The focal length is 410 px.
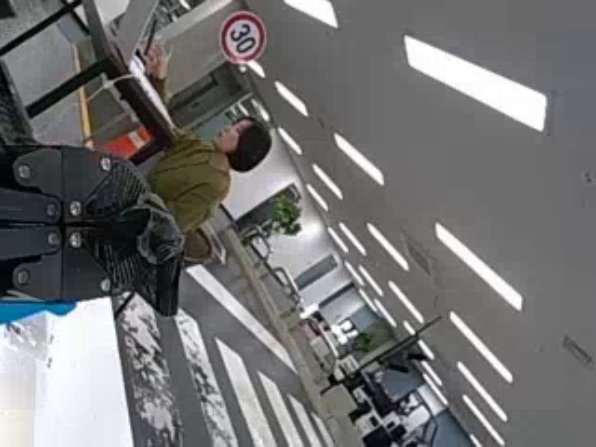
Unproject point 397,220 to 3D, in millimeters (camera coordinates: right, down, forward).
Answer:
(1466, -45, 6048)

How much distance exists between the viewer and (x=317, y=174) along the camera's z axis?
25.060 ft

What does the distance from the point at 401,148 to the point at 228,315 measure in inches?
112.11

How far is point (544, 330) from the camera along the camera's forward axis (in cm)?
409.8

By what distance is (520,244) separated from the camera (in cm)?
360.8

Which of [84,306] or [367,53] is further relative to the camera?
[367,53]

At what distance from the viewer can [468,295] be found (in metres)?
5.402

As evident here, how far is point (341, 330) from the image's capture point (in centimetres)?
843.6

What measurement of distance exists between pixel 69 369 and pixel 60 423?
80mm

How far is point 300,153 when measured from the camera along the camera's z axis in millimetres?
7667

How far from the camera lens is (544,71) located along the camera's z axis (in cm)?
237.0

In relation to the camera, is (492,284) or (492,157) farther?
(492,284)

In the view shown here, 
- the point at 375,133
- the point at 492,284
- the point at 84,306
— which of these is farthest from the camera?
the point at 375,133

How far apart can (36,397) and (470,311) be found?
237.66 inches

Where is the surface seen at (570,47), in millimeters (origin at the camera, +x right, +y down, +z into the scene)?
(1420, -920, 2143)

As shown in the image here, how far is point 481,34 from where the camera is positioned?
2.655 metres

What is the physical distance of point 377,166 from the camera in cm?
566.7

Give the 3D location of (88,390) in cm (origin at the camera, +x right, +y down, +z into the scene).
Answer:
(-27.0, 21.5, 50.8)

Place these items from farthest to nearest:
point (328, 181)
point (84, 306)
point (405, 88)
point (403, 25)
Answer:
point (328, 181) → point (405, 88) → point (403, 25) → point (84, 306)

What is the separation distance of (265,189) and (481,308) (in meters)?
4.118

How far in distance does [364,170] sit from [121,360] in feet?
14.938

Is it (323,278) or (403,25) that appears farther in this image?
(323,278)

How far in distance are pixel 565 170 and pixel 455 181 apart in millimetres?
1377
